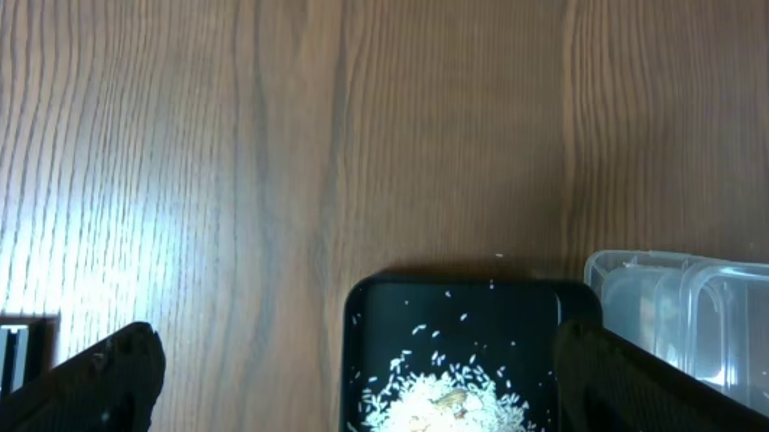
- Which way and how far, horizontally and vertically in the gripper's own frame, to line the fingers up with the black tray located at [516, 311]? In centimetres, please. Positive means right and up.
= (+12.8, -18.3)
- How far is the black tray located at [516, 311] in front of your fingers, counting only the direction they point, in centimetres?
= 21.6
